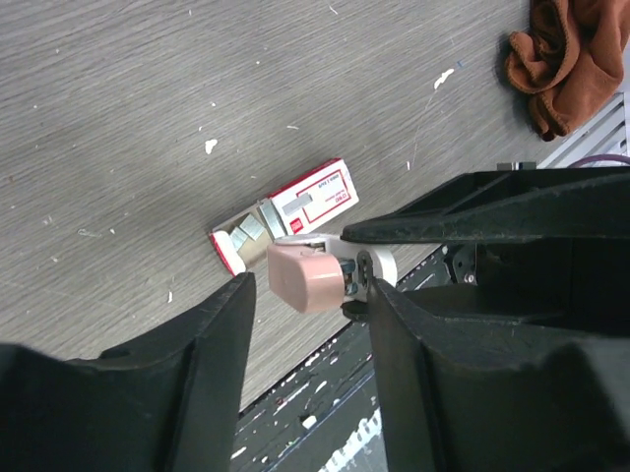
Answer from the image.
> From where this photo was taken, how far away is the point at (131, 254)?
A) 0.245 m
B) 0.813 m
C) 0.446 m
A) 0.245 m
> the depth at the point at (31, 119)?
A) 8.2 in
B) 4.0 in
A) 8.2 in
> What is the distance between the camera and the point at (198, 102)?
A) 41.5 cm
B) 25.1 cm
B) 25.1 cm
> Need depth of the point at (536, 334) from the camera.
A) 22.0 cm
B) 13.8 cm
B) 13.8 cm
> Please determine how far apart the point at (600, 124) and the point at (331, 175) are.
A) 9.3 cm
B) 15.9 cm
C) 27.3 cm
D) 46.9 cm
D) 46.9 cm
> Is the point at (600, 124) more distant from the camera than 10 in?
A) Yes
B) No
A) Yes
